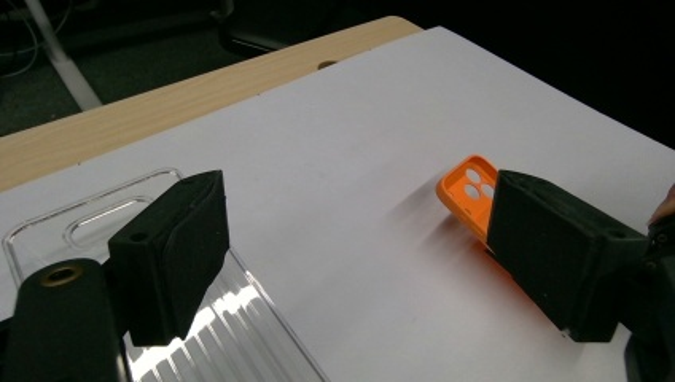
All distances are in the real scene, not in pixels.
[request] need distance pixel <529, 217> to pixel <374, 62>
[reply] approximately 46.1 cm
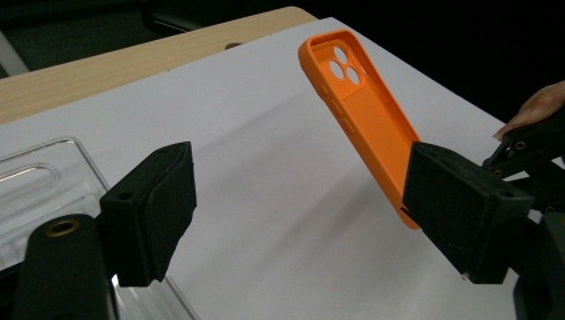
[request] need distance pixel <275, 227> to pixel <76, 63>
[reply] approximately 34.8 cm
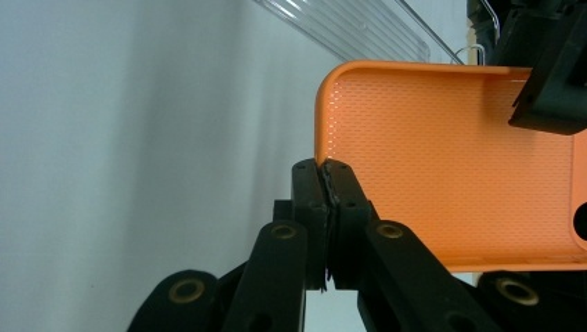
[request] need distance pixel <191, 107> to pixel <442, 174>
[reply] approximately 13.6 cm
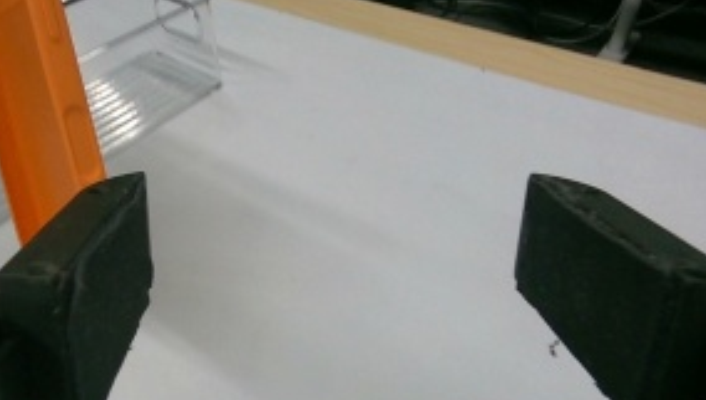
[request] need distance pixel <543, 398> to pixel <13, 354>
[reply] approximately 22.2 cm
